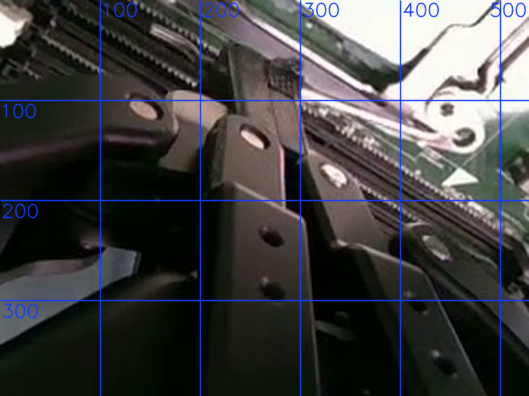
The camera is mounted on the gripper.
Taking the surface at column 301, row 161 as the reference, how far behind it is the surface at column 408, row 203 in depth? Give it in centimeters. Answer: 6.4
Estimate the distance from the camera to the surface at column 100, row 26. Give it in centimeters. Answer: 16.0
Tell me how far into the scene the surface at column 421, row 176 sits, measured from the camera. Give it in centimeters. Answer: 18.9
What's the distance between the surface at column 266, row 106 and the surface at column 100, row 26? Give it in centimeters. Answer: 4.9
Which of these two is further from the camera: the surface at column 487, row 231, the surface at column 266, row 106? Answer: surface at column 487, row 231
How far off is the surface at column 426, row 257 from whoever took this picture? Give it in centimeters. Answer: 11.9
